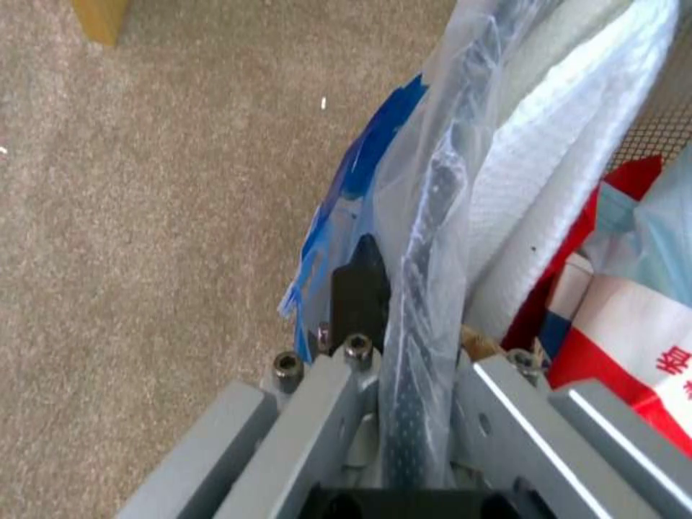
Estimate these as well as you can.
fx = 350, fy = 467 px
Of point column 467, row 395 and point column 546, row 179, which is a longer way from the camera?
Point column 546, row 179 is more distant.
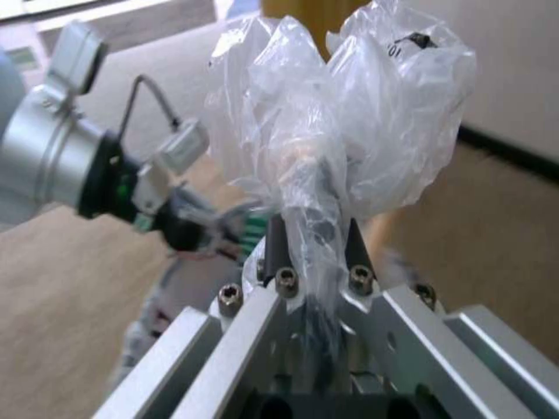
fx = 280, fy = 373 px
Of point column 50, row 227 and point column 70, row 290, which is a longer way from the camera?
Point column 50, row 227 is more distant.
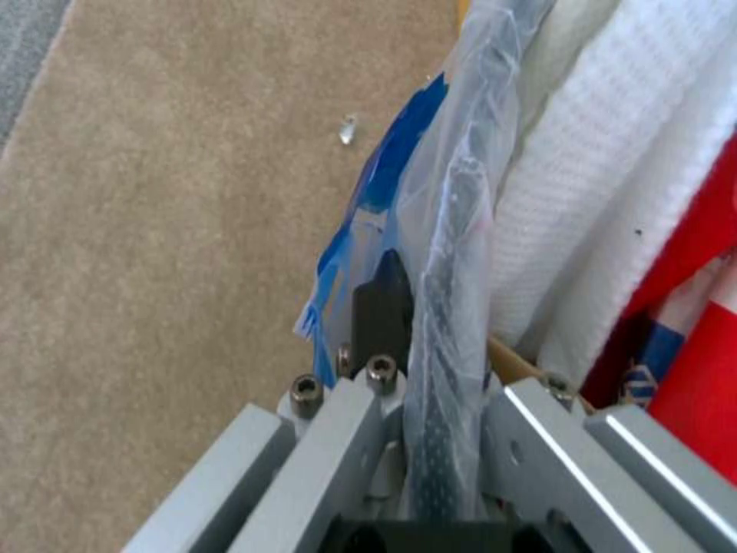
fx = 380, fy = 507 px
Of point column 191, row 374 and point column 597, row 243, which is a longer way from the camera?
Point column 191, row 374 is more distant.
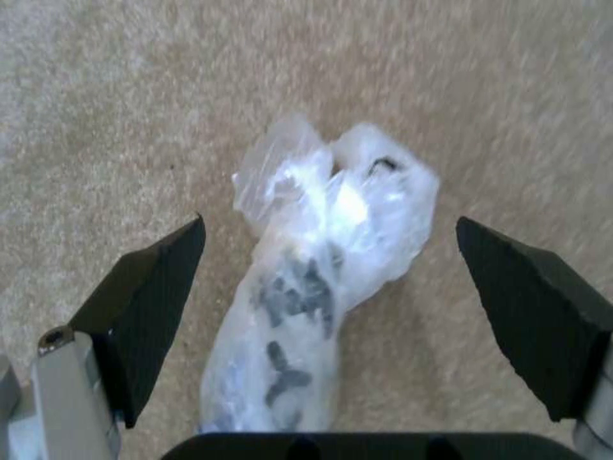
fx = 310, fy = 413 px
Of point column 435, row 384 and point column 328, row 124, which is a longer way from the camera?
Point column 328, row 124 is more distant.
